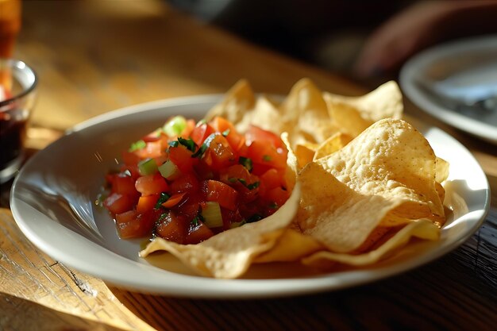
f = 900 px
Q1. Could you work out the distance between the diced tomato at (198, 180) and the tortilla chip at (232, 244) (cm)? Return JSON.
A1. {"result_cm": 8.1}

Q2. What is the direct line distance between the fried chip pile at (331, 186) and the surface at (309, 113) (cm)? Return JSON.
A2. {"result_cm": 12.1}

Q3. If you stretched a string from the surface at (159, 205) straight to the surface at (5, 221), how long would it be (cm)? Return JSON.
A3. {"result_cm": 9.2}

